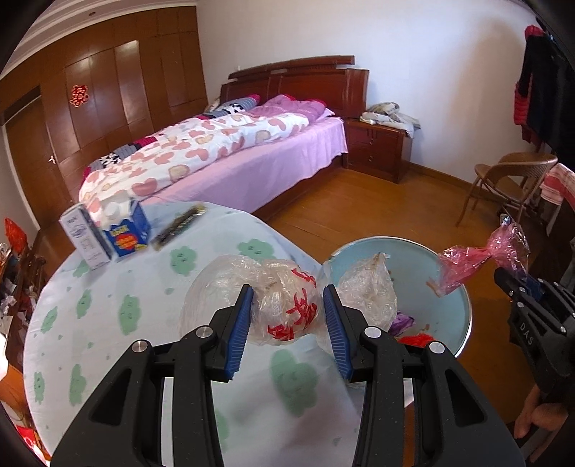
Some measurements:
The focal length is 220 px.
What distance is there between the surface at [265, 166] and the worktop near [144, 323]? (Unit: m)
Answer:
1.12
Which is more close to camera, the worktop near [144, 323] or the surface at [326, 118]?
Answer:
worktop near [144, 323]
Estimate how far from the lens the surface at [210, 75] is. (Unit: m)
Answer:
2.79
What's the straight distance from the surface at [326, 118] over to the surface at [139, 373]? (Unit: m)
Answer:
1.98
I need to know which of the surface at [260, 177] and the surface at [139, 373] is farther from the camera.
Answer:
surface at [260, 177]
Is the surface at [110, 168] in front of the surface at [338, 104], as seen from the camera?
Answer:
yes
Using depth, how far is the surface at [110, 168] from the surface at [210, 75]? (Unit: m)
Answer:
2.88
